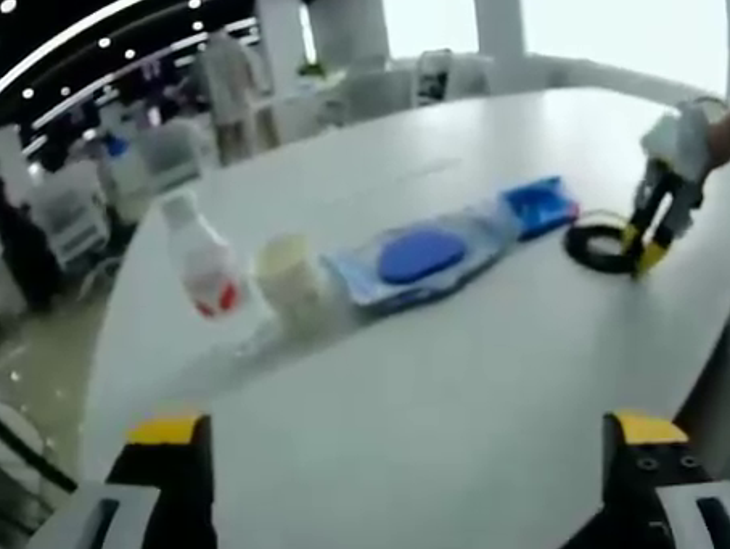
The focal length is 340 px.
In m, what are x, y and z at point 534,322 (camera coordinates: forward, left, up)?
(0.292, -0.159, -0.046)

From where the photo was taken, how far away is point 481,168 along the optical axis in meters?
0.614

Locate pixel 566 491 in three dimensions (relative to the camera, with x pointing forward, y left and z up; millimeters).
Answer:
(164, -130, -147)

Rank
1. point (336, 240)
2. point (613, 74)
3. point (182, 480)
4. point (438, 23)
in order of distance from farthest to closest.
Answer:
point (438, 23) → point (613, 74) → point (336, 240) → point (182, 480)

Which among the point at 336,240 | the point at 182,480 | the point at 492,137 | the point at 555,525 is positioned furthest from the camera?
the point at 492,137

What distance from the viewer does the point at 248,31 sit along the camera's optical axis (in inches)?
168.76

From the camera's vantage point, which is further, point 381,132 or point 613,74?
point 613,74

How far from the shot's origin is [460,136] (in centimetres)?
82.1

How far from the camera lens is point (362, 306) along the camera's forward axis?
1.188 feet

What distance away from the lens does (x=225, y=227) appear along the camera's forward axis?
0.610 meters

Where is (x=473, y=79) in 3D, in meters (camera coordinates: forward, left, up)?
(2.076, -0.743, 1.404)

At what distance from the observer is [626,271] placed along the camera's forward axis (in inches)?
12.15

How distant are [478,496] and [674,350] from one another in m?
0.230

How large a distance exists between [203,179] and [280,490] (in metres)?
1.013

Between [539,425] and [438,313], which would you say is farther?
[438,313]

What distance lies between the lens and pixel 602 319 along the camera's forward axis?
0.886 ft

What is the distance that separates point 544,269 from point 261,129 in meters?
3.080

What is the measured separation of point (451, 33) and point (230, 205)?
350.6 centimetres

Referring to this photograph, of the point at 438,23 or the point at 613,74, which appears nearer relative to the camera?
the point at 613,74

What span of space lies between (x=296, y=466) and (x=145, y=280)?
0.463 meters

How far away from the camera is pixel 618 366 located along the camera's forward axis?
22.6 centimetres

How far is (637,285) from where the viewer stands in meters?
0.290

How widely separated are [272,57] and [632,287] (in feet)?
17.993
